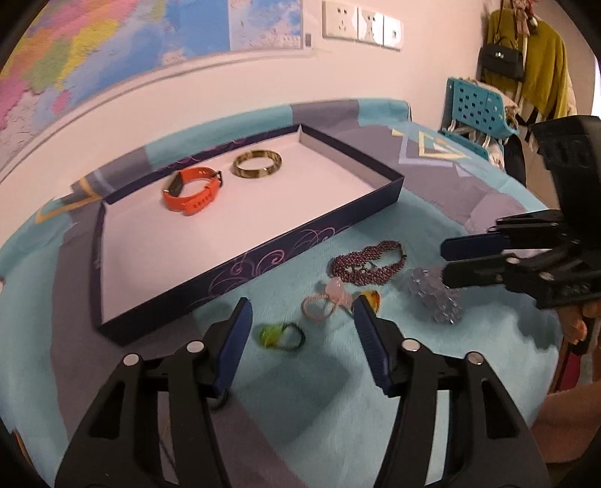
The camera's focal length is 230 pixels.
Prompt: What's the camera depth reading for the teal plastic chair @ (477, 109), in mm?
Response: 529 mm, roughly.

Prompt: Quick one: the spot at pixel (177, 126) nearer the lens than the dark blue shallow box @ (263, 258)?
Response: No

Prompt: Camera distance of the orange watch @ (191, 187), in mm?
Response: About 249 mm from the camera.

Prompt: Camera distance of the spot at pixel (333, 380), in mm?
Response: It's roughly 117 mm from the lens.

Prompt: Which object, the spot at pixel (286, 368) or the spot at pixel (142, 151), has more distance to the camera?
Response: I'd go with the spot at pixel (142, 151).

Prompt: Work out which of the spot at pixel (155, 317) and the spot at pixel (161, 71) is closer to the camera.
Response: The spot at pixel (155, 317).

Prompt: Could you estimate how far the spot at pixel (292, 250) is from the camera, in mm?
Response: Looks like 173 mm.

